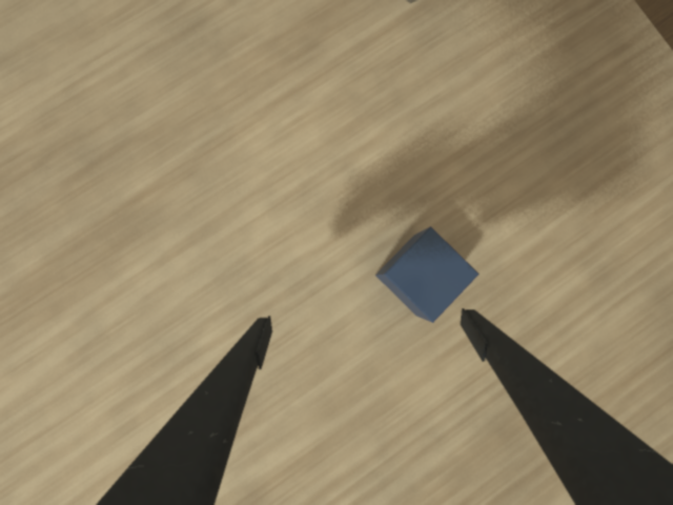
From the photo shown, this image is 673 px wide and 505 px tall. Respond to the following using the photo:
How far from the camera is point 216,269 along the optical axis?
24.0 centimetres

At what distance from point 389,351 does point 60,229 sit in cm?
24.3

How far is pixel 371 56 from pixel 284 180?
11.3 cm

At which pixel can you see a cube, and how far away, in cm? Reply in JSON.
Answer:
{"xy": [427, 275], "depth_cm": 20.3}

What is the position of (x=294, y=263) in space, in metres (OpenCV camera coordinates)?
(-0.029, 0.008, 0.242)

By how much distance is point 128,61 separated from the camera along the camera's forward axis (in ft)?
0.82

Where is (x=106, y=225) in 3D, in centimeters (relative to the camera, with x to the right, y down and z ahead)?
(-16.0, -1.9, 24.0)

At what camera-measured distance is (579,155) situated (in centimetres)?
25.4

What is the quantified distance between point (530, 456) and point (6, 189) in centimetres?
40.5

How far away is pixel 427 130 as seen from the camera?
0.25m

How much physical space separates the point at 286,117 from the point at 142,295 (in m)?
0.16

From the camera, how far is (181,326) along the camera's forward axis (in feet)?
0.78

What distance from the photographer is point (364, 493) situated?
0.23m

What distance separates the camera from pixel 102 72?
0.25m

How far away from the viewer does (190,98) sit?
24.9 centimetres
